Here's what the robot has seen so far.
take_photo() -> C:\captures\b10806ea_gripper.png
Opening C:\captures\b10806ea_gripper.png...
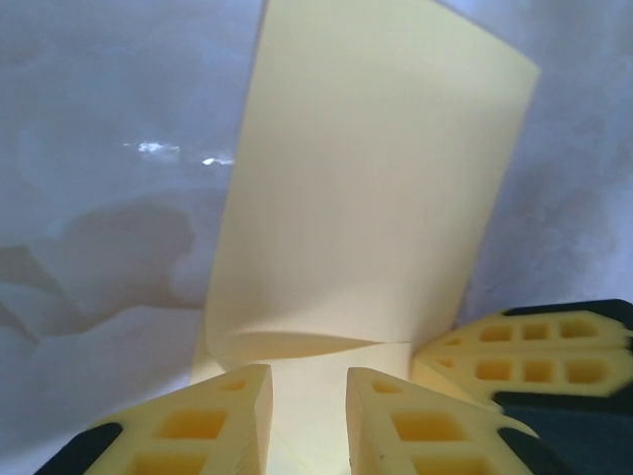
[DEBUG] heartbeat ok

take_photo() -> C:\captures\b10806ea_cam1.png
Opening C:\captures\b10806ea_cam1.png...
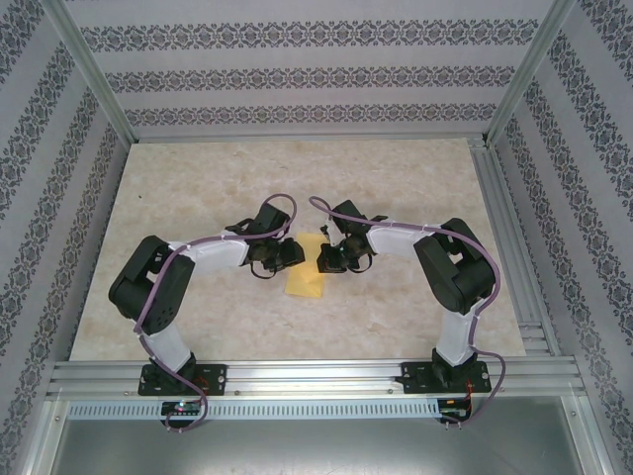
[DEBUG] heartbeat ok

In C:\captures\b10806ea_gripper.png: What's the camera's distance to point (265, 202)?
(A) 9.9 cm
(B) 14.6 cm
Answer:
(A)
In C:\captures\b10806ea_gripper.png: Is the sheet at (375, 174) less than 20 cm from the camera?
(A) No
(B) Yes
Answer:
(B)
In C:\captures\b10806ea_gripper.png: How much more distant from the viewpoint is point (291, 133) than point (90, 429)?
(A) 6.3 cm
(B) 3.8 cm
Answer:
(B)
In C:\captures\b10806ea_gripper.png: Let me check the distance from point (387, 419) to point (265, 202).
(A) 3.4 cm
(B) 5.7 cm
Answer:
(B)
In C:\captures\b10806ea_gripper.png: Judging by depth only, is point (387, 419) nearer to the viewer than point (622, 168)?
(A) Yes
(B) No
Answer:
(A)
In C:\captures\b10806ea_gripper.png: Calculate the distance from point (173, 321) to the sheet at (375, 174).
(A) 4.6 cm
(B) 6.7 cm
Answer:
(B)
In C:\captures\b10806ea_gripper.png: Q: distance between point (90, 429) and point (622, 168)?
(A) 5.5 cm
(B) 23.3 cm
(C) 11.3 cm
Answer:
(B)
